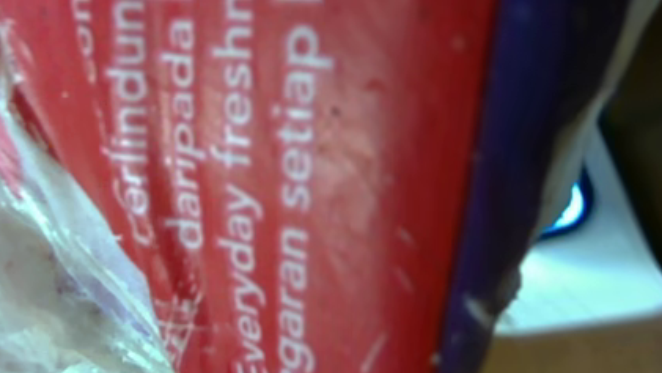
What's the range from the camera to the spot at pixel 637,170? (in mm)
roughly 251mm
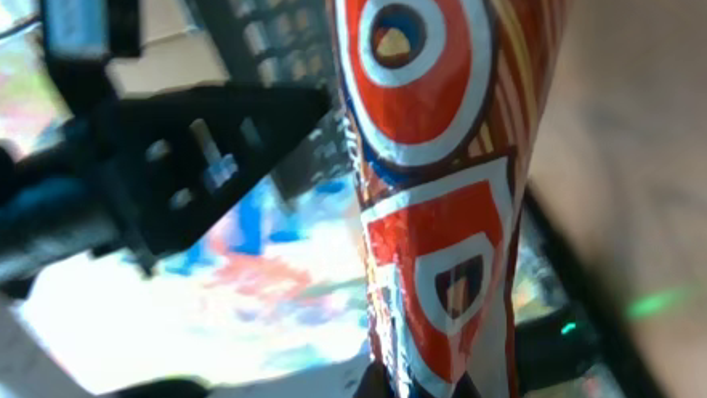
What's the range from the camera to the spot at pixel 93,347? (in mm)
roughly 1269mm
